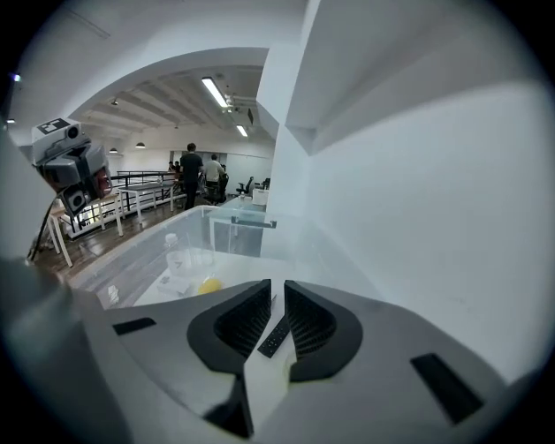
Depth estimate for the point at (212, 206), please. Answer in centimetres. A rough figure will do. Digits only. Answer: 46
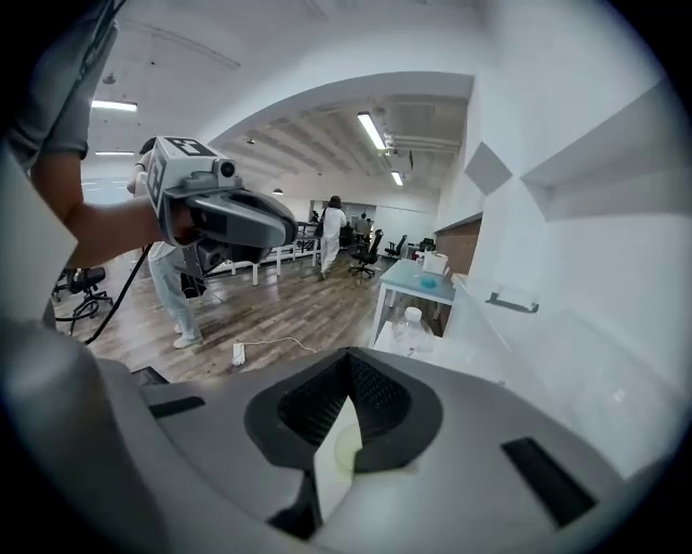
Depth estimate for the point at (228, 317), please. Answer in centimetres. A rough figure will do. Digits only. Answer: 170
